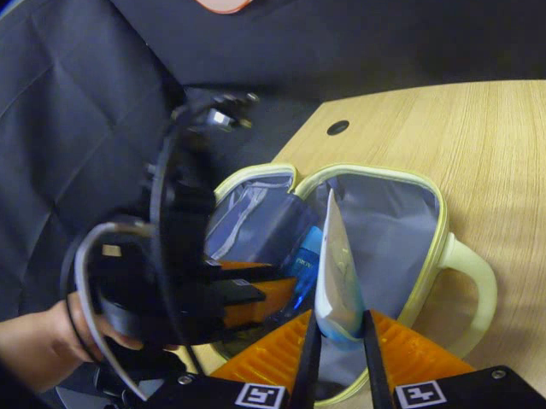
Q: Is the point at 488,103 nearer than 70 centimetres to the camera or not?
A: Yes.
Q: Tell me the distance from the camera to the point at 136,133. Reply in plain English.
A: Approximately 74.3 centimetres.
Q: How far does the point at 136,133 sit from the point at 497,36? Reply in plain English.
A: Just about 89.8 centimetres.
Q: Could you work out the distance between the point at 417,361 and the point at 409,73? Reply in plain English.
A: Somewhere around 58.0 centimetres.
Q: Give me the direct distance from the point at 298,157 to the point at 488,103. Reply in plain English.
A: Best guess: 39.9 centimetres.
